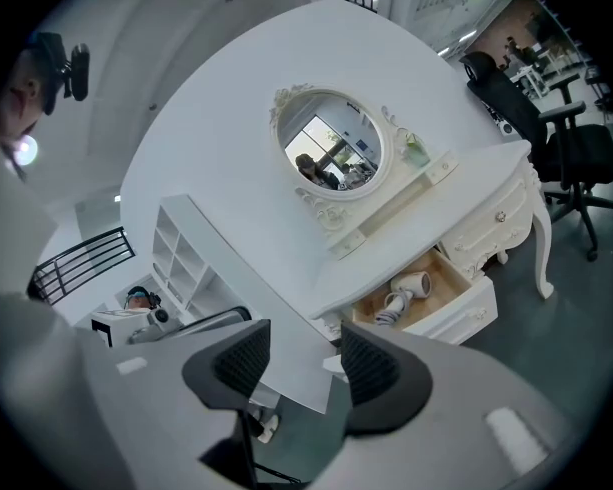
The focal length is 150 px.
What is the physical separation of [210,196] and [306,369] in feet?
4.659

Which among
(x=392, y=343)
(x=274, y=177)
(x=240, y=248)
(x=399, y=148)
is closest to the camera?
(x=392, y=343)

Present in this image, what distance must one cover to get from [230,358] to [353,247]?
662 mm

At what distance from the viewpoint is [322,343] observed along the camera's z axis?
113.4 cm

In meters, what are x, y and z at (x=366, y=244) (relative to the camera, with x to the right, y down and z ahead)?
(0.263, -0.002, 0.636)

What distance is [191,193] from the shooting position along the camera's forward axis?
995 millimetres

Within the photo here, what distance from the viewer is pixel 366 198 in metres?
0.686

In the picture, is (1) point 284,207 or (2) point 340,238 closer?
(2) point 340,238

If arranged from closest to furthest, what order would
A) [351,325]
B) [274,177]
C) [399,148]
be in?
[351,325] → [399,148] → [274,177]

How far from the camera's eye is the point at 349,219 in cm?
74.3

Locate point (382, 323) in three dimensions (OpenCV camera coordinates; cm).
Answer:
(16.8, 17.3, 29.1)

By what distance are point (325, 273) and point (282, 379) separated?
28.80 inches

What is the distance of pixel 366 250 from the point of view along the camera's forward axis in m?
0.595

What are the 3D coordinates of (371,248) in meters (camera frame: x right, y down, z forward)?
(0.258, 0.014, 0.573)

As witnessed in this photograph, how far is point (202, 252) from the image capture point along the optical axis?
0.873 meters

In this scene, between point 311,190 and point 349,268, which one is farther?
point 311,190

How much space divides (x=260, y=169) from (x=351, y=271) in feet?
2.400

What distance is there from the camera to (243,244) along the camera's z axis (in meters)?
1.038

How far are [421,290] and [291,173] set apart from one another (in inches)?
28.66

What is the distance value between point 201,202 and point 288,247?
776 mm

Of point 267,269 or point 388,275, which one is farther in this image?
point 267,269

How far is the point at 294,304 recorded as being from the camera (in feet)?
3.685

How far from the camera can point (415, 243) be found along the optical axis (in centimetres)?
37.6
